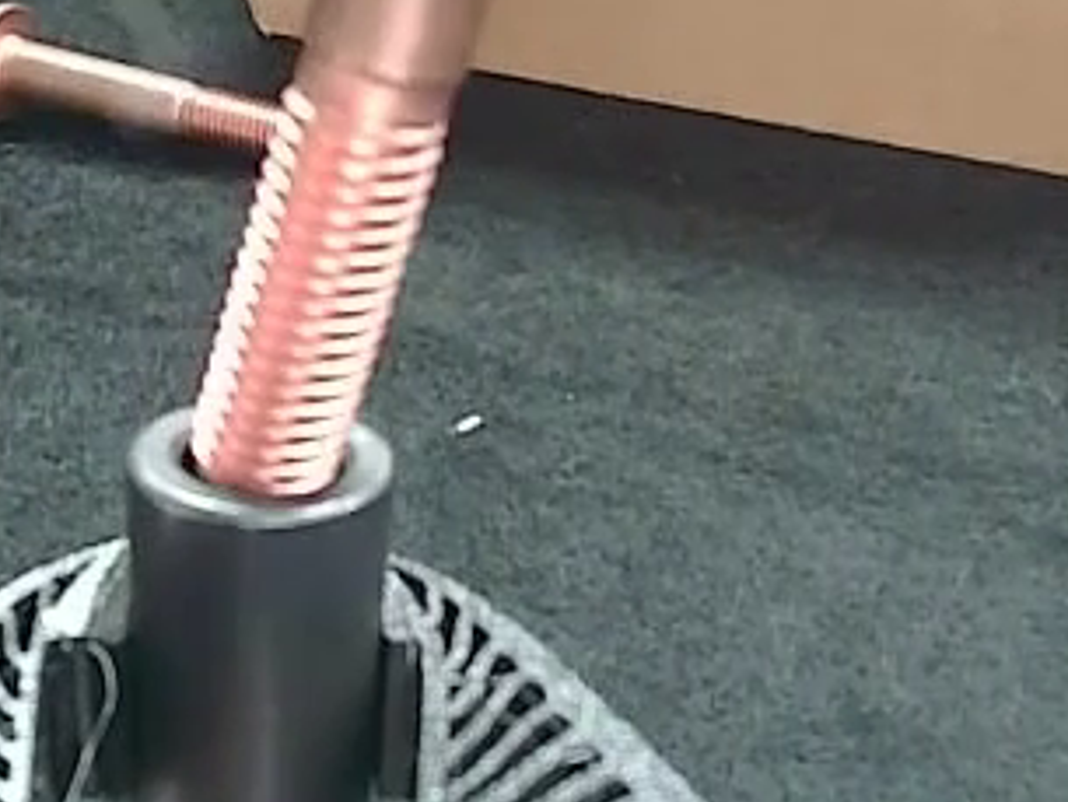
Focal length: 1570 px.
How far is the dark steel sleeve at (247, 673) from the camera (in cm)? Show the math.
Real span ≈ 1.9 cm
Endpoints: (123, 668), (378, 680)
Span in the image = √((378 − 123)² + (680 − 668)²) = 255 px
Depth = focal length × real span / span in the image = 1570 × 1.9 / 255 = 11.7 cm
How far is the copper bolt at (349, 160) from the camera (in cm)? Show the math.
Real span ≈ 1.0 cm
Endpoints: (273, 138), (428, 184)
Span in the image = √((428 − 273)² + (184 − 138)²) = 162 px
Depth = focal length × real span / span in the image = 1570 × 1.0 / 162 = 9.7 cm
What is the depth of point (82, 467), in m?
0.243
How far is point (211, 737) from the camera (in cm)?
11.6
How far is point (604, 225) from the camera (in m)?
0.255
